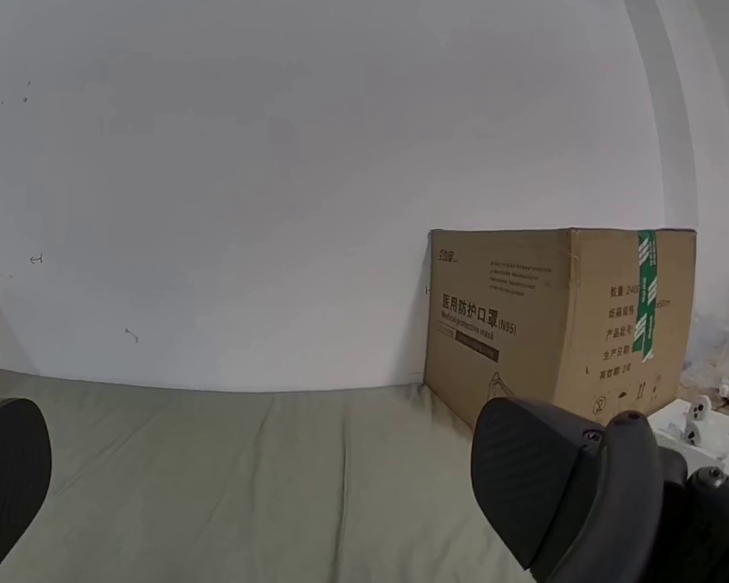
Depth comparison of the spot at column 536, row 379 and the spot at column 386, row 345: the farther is the spot at column 386, row 345.
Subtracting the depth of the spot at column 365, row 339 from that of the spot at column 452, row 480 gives -18.9 inches.
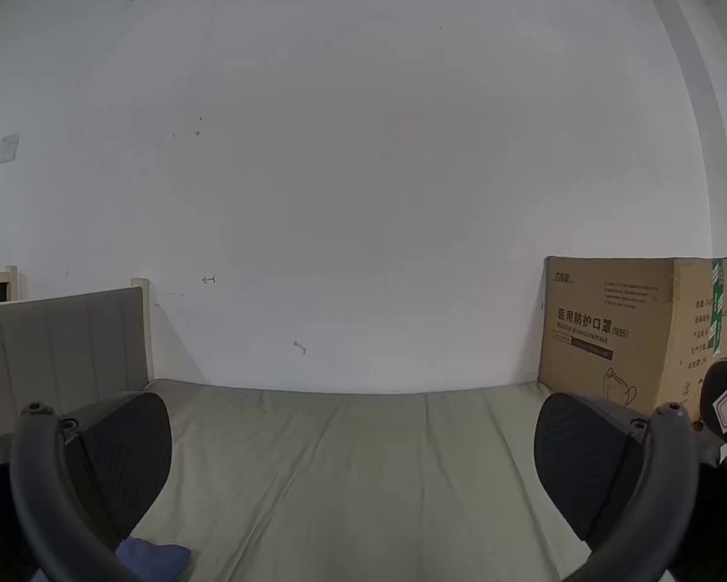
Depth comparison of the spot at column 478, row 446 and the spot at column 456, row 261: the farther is the spot at column 456, row 261.
